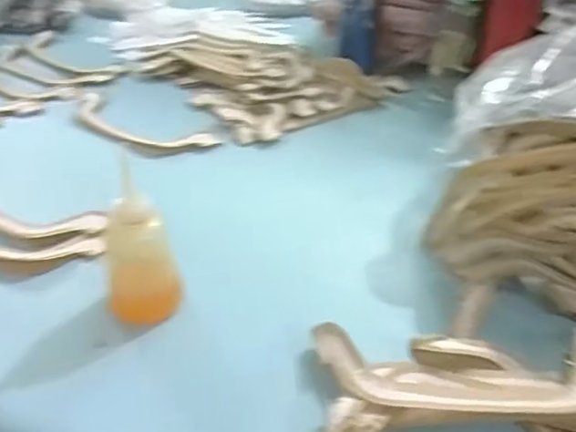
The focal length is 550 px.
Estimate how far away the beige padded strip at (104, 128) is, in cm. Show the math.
Edge pixels: (80, 94), (221, 144)
Real size ≈ 21.9 cm
Apparent size = √((221 - 80)² + (144 - 94)²) = 150 px
Distance from the camera = focal length · real size / apparent size = 550 · 21.9 / 150 = 80.3 cm
